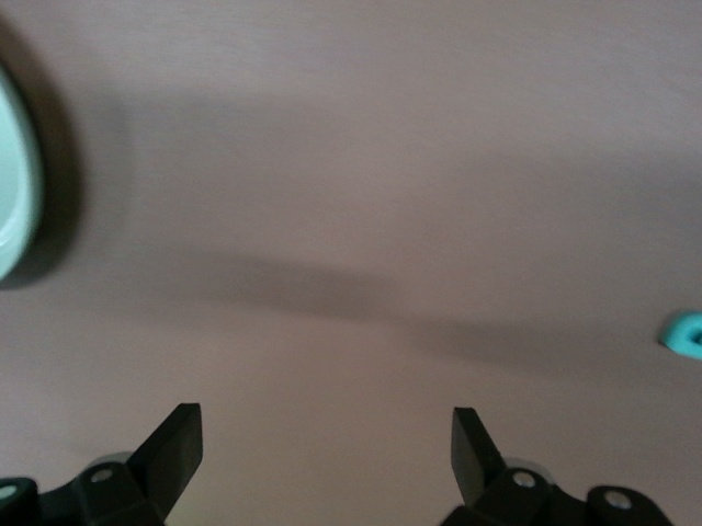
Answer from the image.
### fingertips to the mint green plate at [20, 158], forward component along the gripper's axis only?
About 0.079 m

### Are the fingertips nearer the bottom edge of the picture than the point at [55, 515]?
No

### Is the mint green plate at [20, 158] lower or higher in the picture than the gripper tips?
Higher

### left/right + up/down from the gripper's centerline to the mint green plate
0.174 m left; 0.116 m up

